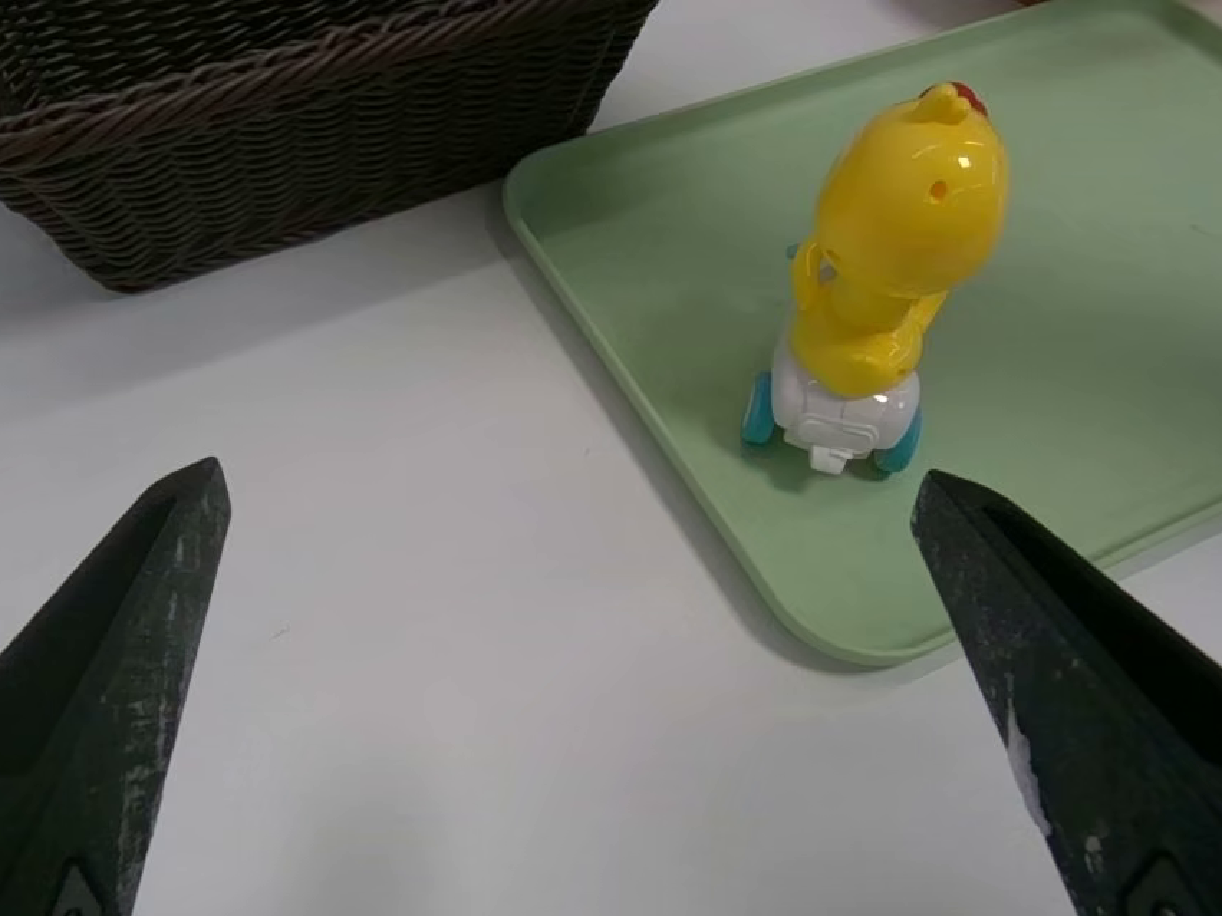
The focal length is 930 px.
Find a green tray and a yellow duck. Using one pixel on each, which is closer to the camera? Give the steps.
Green tray: pixel (1171, 353), depth ~ 35.0 cm
Yellow duck: pixel (916, 188), depth ~ 24.1 cm
Depths: 24.1 < 35.0
Answer: yellow duck
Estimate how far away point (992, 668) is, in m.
0.105
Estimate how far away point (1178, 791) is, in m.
0.073
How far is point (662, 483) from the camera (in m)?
0.326
